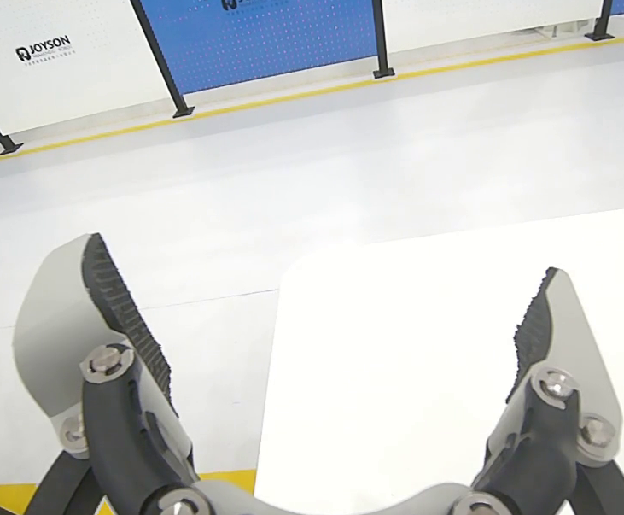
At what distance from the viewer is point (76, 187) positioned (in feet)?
7.99

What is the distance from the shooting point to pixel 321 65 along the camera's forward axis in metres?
2.81

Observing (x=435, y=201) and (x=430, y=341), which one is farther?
(x=435, y=201)

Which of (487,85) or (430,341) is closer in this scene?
(430,341)

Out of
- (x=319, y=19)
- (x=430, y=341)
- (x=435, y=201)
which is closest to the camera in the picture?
(x=430, y=341)

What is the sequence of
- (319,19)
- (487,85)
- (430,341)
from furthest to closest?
(319,19) > (487,85) > (430,341)

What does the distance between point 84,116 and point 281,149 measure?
1.86 m

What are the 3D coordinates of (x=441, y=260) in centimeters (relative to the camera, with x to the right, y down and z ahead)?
(14.7, 0.4, 45.8)

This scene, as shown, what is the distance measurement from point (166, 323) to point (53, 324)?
1531 millimetres

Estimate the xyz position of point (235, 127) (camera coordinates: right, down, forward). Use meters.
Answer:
(-0.482, -0.815, 2.573)

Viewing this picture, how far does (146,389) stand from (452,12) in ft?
9.89

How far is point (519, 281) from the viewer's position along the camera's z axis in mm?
417

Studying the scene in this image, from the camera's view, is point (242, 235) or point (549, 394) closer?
point (549, 394)

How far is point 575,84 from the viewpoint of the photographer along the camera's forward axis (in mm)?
2092

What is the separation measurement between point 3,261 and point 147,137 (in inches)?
46.67

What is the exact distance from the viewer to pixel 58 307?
0.09 metres

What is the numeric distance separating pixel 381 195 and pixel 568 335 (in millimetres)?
1750

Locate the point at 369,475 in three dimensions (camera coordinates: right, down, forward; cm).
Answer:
(4.4, 16.6, 30.9)

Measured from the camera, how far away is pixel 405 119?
2.21m

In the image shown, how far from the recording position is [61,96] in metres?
3.00

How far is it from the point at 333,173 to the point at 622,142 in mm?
1299

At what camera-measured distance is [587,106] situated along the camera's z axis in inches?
75.60

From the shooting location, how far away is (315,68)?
9.385ft
